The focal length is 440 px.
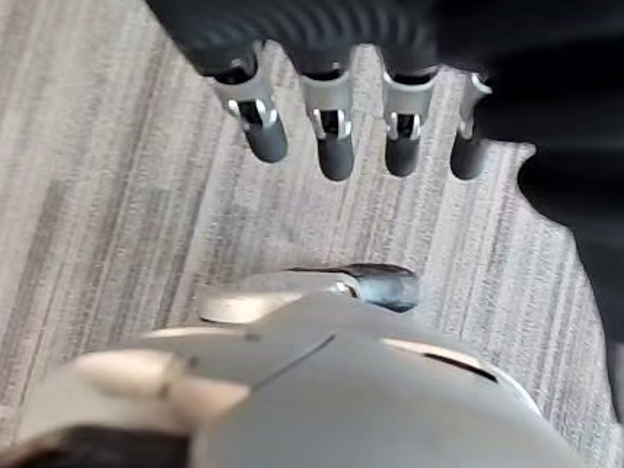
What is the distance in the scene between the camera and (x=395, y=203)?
58.2 centimetres

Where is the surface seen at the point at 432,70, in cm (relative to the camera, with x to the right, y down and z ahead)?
(3.7, -5.0, 13.1)

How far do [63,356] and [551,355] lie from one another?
638mm

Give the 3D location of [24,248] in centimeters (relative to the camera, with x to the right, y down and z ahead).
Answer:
(-35.5, 1.8, 62.1)

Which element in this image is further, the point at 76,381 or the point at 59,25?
the point at 59,25

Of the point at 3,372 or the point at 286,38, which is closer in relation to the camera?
the point at 286,38

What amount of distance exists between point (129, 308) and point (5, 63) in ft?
1.134

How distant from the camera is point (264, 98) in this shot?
0.155 metres

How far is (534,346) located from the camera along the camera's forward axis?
564 millimetres

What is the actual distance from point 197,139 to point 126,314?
242mm

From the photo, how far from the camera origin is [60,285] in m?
0.618

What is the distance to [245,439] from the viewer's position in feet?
0.301

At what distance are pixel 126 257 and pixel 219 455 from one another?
1.857ft

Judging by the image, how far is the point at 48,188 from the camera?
0.619 metres

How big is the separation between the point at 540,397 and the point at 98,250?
0.614 m

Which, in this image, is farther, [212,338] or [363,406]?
[212,338]

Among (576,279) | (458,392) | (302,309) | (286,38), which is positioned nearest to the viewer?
(286,38)

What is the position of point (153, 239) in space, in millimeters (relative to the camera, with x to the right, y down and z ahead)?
(-199, 7, 609)

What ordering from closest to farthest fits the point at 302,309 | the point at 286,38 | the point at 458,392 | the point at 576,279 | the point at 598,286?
the point at 598,286 → the point at 286,38 → the point at 458,392 → the point at 302,309 → the point at 576,279

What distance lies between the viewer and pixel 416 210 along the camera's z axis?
0.579m

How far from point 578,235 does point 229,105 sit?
12.5cm

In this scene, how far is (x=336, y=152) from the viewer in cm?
18.0

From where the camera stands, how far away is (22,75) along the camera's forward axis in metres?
0.621
